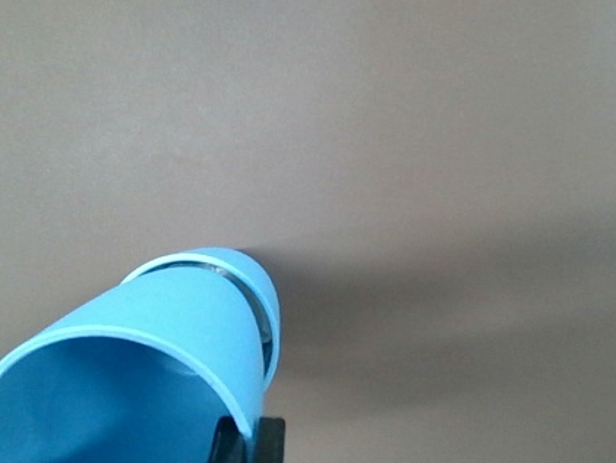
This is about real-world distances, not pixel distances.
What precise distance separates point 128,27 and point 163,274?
203 mm

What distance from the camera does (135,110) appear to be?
0.338 m

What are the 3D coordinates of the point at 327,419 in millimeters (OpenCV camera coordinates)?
(12, 119, 355)

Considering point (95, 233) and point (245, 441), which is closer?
point (245, 441)

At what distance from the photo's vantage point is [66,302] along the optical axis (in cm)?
34.9

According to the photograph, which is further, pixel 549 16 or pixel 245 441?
pixel 549 16

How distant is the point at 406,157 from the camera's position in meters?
0.340

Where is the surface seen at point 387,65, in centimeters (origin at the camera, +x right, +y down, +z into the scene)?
(4.6, -9.7, 33.5)

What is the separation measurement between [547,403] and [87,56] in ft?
1.155

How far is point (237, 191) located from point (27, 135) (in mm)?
133

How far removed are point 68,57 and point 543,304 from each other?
0.323 metres

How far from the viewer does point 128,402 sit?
21.5 cm

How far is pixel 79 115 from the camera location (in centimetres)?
33.9

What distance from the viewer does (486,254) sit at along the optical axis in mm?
344

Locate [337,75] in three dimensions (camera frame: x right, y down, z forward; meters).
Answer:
(0.017, -0.091, 0.336)

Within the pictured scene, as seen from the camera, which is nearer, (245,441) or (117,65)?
(245,441)

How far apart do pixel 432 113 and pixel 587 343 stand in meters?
0.169

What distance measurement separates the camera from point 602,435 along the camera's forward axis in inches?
13.89

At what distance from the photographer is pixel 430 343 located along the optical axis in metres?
0.349

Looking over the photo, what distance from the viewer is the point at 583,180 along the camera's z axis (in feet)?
1.112

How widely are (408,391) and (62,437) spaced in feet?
0.751
